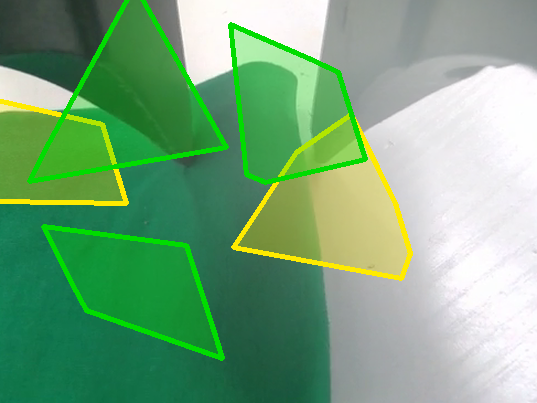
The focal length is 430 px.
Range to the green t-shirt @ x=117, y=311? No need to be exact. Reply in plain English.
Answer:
It's about 0.13 metres away.
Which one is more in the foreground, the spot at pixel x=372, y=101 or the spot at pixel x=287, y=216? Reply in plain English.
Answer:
The spot at pixel x=372, y=101.
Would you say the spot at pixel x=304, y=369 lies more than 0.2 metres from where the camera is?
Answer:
no
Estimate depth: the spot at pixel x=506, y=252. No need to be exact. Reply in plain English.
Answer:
The spot at pixel x=506, y=252 sits about 0.12 metres away.
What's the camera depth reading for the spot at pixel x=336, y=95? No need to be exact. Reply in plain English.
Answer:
The camera is 0.11 metres from the spot at pixel x=336, y=95.
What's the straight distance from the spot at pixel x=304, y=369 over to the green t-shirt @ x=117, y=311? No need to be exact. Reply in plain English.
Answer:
0.06 metres
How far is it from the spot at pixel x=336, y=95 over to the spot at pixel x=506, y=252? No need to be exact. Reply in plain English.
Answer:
About 0.06 metres, straight-line.
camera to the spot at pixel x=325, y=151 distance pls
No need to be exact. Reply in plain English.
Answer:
Close to 0.13 metres.
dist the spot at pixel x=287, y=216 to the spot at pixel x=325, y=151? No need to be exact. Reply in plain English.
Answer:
Approximately 0.02 metres.
